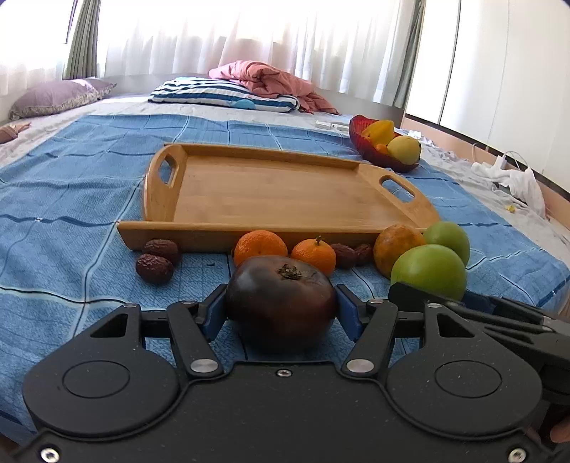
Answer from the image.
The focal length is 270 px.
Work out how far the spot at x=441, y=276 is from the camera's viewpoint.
It's 15.4 cm away.

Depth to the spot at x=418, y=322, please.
Somewhere near 8.9 cm.

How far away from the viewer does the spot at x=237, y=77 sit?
Its depth is about 111.8 cm.

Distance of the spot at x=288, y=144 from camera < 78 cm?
Yes.

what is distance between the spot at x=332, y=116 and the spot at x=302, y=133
roughly 80.0 cm

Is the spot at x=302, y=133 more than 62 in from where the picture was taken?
No.

